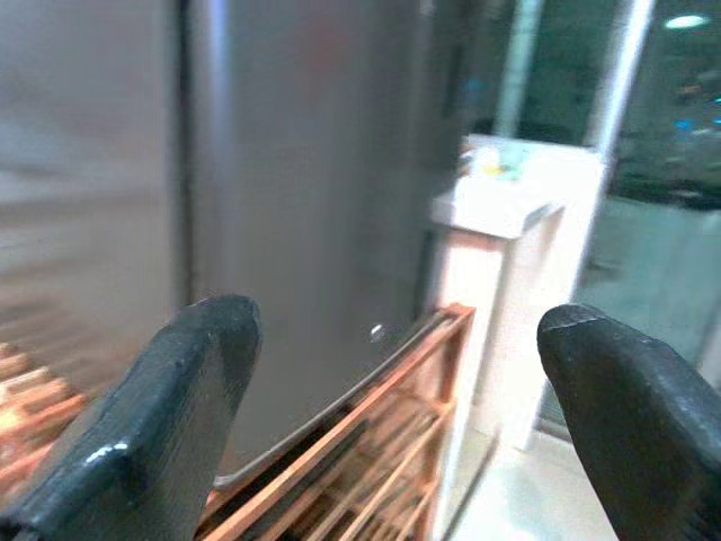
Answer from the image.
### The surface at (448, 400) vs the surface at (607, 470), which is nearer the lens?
The surface at (607, 470)

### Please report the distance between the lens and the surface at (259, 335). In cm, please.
About 10.2 centimeters

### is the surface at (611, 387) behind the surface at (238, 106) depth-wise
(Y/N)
N

